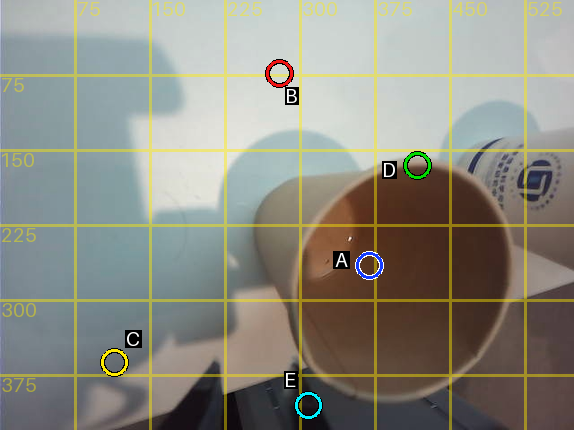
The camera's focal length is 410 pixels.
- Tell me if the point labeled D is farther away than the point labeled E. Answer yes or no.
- yes
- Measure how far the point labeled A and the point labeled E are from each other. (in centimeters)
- 12.8 cm
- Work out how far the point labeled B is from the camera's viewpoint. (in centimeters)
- 19.1 cm
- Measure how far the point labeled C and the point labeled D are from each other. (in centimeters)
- 16.0 cm
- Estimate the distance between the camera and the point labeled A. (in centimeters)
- 20.4 cm
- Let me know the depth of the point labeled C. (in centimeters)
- 18.9 cm
